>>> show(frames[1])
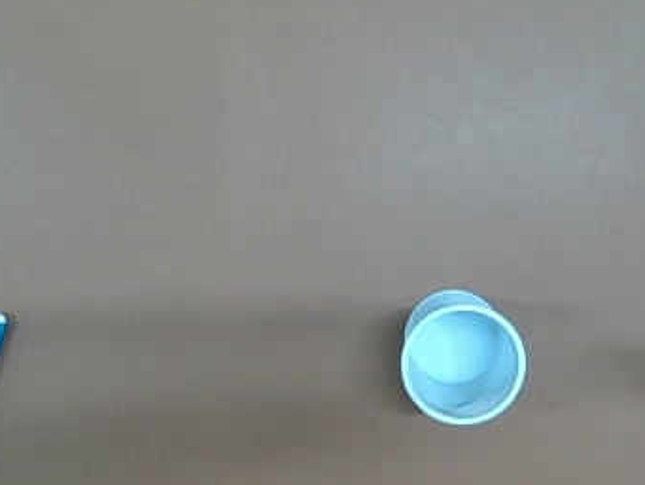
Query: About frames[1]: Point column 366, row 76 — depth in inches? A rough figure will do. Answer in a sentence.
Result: Its depth is about 24 in.
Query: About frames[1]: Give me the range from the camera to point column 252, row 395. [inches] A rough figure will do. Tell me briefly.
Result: Looks like 25 in.
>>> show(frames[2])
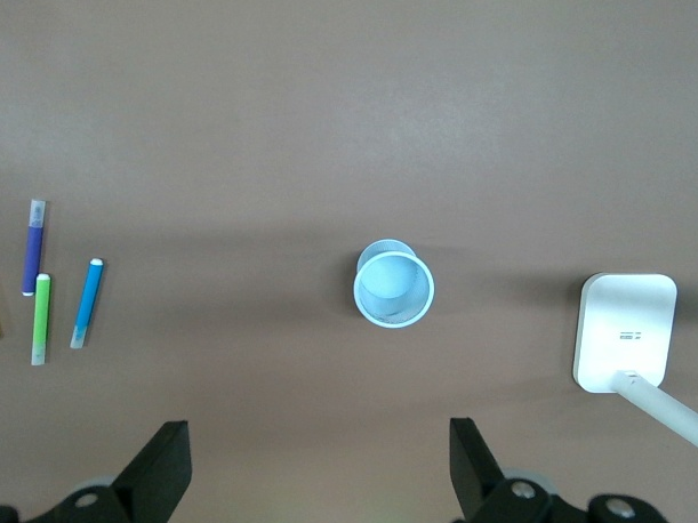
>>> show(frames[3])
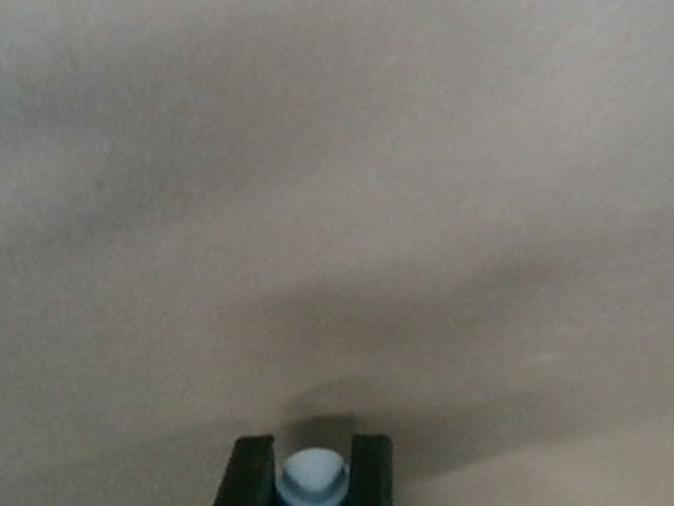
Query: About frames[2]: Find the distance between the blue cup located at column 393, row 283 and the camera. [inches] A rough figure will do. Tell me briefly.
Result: 23 in.
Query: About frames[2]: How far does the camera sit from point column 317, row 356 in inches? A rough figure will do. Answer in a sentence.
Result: I'd say 24 in.
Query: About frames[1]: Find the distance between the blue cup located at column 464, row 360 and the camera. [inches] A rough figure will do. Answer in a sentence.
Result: The blue cup located at column 464, row 360 sits about 24 in away.
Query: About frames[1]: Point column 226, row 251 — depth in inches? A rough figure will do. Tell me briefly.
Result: Maybe 25 in.
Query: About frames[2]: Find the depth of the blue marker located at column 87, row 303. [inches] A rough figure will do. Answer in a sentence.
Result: It's roughly 23 in from the lens.
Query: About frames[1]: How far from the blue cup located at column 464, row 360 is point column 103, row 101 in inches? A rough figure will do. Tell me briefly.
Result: Roughly 15 in in a straight line.
